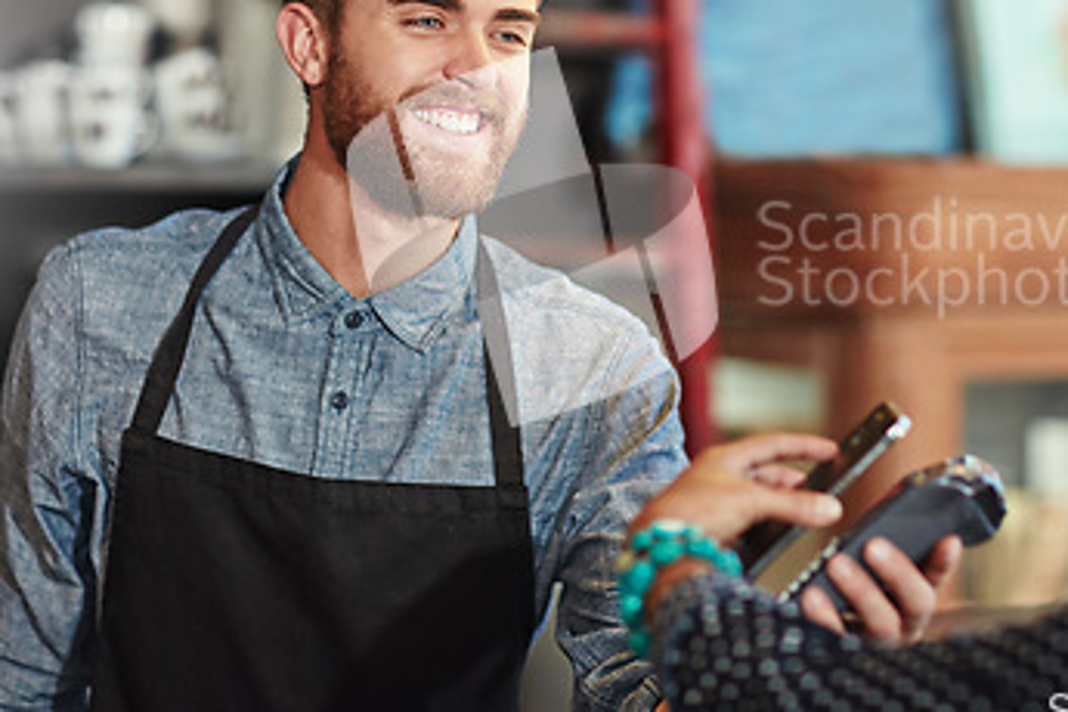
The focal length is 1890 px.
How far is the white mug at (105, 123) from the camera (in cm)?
257.4
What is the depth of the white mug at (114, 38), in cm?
263.1
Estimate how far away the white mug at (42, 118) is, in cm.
256.6
